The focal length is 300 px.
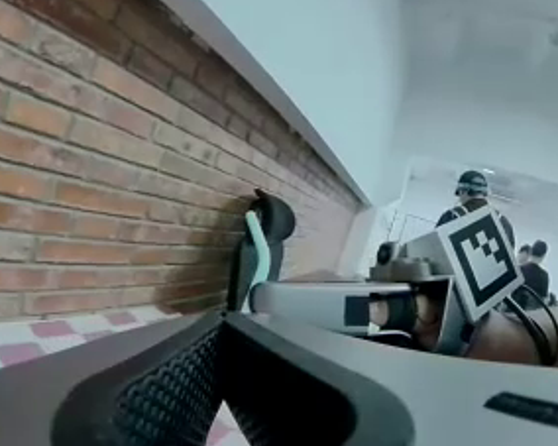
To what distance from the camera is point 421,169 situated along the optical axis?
516.6cm

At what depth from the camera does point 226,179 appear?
0.883 m

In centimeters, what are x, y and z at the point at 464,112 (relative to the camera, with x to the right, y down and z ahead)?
(190.7, -101.9, 269.7)

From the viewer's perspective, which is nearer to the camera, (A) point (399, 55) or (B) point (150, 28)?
(B) point (150, 28)

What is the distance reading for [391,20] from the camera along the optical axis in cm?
168.8

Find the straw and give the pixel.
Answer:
(258,248)

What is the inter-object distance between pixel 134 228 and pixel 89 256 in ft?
0.402

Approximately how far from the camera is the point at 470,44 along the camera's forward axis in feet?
8.263

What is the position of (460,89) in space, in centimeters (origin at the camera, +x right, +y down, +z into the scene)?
(193.0, -128.1, 271.1)

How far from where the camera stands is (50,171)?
1.346 feet

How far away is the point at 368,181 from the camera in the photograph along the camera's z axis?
7.443 ft

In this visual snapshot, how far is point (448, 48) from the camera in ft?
8.196

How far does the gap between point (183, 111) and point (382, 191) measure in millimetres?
2584

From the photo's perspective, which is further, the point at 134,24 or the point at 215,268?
the point at 215,268

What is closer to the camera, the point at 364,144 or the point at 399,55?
the point at 364,144

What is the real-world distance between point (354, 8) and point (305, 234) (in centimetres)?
119.5

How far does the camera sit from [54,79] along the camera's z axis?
35.4cm

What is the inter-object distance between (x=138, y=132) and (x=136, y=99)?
0.071 meters
